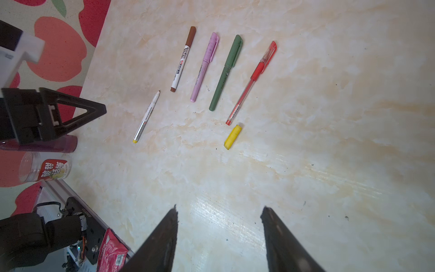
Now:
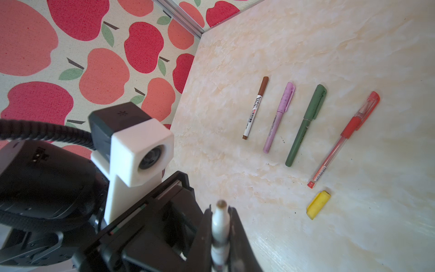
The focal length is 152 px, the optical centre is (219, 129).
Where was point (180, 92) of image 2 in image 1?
[93, 44]
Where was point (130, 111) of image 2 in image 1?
moved
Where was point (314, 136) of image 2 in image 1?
[232, 82]
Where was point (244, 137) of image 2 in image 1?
[172, 89]
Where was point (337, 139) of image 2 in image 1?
[248, 82]
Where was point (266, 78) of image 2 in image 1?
[194, 28]
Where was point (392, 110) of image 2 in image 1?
[283, 56]
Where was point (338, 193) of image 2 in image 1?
[247, 125]
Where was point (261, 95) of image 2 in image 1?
[188, 46]
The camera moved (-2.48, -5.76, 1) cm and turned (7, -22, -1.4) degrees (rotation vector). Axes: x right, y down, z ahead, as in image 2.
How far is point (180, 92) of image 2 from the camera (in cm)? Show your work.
Match in image 1: (93, 44)
Lens distortion: small, but non-square pixels can throw off triangulation
Estimated depth ≈ 74.3 cm
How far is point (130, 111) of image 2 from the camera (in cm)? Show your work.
Match in image 1: it moved, so can't triangulate
Estimated depth ≈ 10.4 cm
